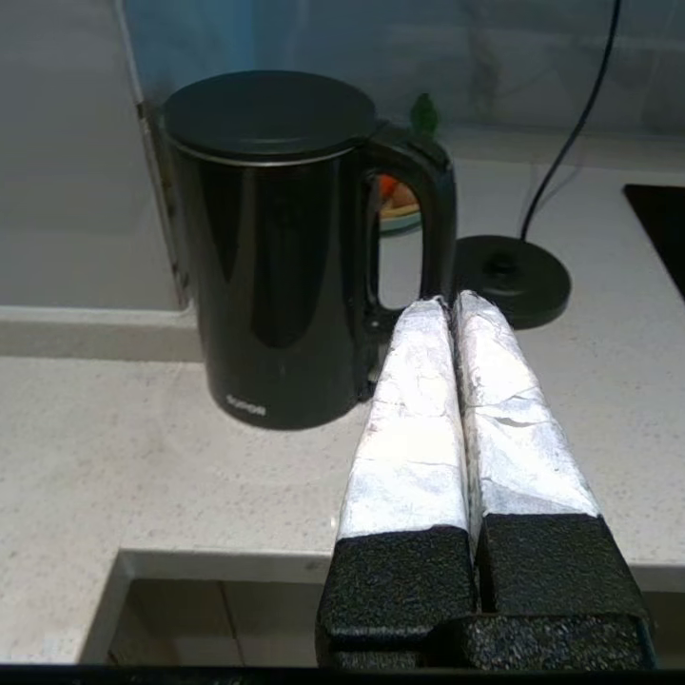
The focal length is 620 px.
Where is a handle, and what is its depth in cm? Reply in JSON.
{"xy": [406, 155], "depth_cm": 35.0}
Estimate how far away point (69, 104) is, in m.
0.390
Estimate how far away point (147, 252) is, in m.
0.460
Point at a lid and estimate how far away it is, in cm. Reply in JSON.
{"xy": [245, 115], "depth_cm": 36.0}
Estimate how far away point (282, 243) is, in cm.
36.8
